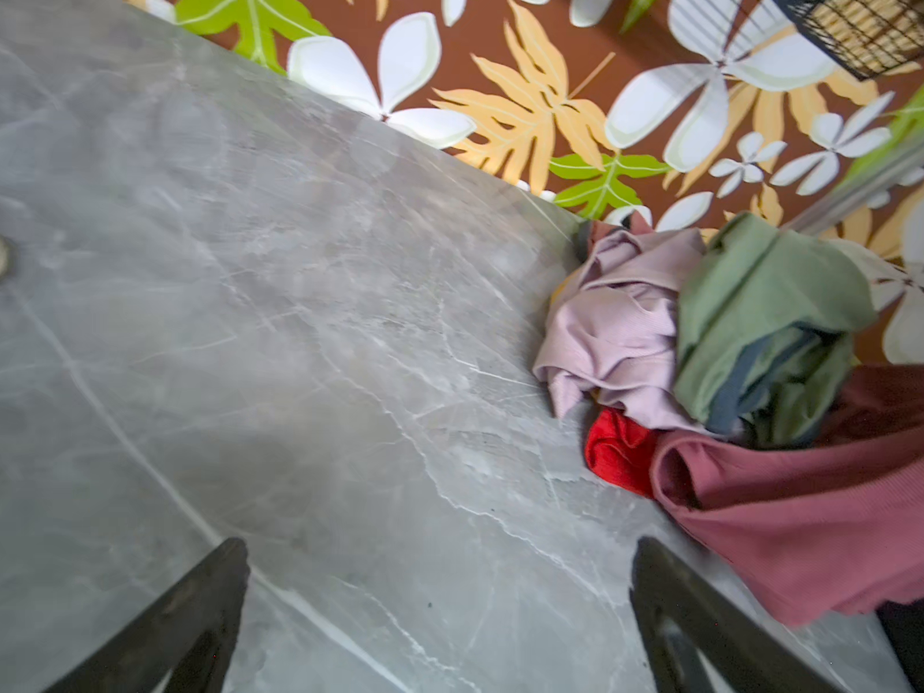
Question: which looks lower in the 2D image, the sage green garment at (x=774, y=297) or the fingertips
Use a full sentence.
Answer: In the 2D image, the fingertips appear lower than the sage green garment at (x=774, y=297).

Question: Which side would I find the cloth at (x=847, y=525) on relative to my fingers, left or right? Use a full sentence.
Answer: Relative to the end effector, the cloth at (x=847, y=525) falls on the right.

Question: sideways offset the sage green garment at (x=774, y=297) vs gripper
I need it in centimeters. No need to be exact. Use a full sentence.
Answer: The horizontal offset in the image from the tool tip to the sage green garment at (x=774, y=297) is 26 cm right.

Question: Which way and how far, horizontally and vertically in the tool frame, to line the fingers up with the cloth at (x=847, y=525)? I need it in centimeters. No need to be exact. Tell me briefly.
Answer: Shift 27 cm right and 13 cm down.

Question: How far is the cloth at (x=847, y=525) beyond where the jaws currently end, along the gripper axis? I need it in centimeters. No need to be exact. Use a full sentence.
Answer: The cloth at (x=847, y=525) lies ahead of the gripper tips, along the gripper axis, by 11 cm.

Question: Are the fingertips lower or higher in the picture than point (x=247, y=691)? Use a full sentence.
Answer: In the picture, the fingertips appear higher than point (x=247, y=691).

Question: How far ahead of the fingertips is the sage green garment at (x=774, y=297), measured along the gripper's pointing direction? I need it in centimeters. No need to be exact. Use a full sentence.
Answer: Ignoring sideways offset, the sage green garment at (x=774, y=297) is ahead of the fingertips along the gripper's pointing direction by 22 cm.

